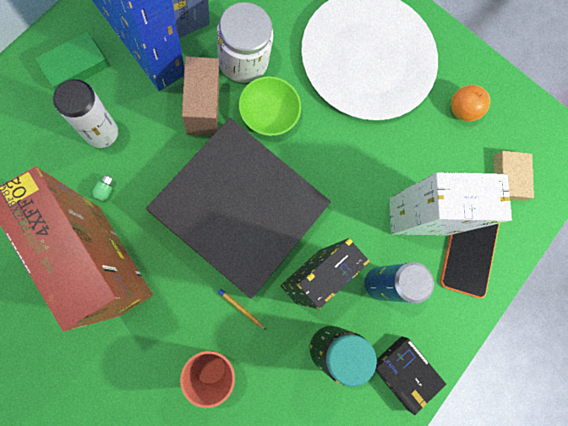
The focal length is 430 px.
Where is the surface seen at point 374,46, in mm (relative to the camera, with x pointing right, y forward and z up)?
(157, 768, 292)

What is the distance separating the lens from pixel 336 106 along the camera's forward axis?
28.58 inches

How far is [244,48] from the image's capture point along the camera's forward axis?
0.630 m

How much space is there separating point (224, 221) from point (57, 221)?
0.254 metres

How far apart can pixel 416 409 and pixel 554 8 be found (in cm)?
193.2

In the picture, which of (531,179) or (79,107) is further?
(531,179)

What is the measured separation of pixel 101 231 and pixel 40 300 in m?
0.175

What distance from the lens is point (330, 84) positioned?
73.8 centimetres

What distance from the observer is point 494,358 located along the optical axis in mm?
1584

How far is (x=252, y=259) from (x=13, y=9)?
529 mm

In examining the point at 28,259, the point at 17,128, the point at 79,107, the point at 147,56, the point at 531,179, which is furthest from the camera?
the point at 531,179

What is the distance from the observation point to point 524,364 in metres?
1.595

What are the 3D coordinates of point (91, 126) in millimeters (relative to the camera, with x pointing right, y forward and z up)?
(-267, 591, 120)

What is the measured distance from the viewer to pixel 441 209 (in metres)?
0.559

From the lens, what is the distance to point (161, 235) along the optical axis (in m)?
0.668

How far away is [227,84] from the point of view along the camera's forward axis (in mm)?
724

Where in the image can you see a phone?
(469, 260)

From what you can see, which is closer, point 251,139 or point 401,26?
point 251,139

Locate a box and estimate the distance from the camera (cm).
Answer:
[324, 274], 51.8 cm
